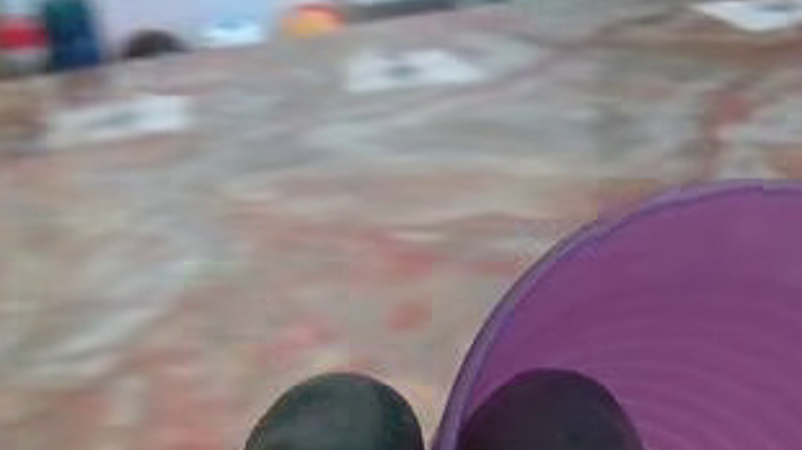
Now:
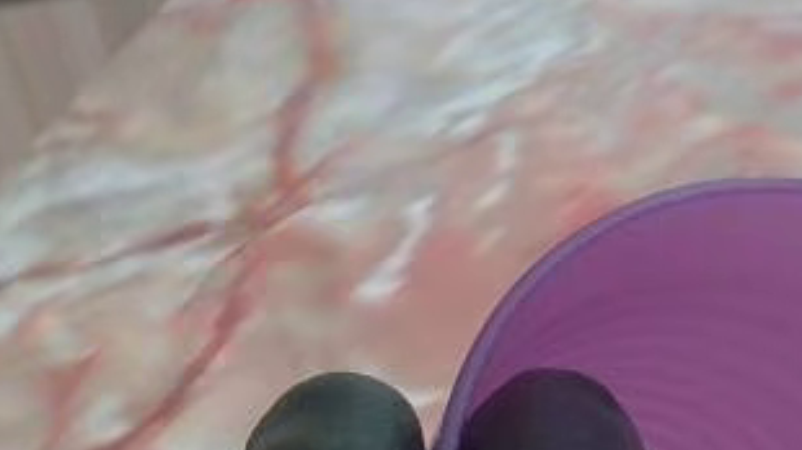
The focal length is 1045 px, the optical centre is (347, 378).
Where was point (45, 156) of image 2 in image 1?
out of view
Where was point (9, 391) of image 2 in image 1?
out of view
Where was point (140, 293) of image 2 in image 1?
out of view
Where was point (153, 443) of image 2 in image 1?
out of view
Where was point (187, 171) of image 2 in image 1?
out of view
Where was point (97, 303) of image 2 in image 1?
out of view
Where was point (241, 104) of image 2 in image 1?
out of view
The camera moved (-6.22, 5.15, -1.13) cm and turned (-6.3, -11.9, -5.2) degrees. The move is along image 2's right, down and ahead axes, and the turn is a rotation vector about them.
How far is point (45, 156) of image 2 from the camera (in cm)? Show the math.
Match in image 1: out of view, so can't triangulate
Estimated depth ≈ 50.9 cm
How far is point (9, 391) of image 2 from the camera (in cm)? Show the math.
Match in image 1: out of view, so can't triangulate
Estimated depth ≈ 33.1 cm
